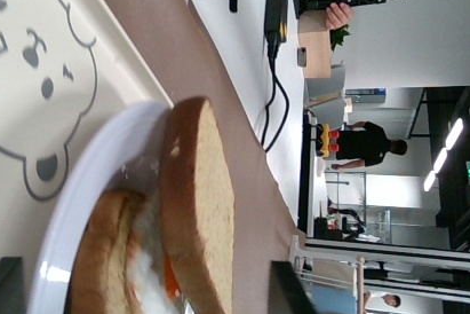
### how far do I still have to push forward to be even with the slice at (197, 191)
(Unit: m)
0.065 meters

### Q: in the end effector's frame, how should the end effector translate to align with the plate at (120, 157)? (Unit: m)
0.018 meters left / 0.038 meters up

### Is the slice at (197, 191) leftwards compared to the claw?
no

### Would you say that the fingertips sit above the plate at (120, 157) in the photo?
no

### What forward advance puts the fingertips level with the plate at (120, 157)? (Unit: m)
0.064 meters

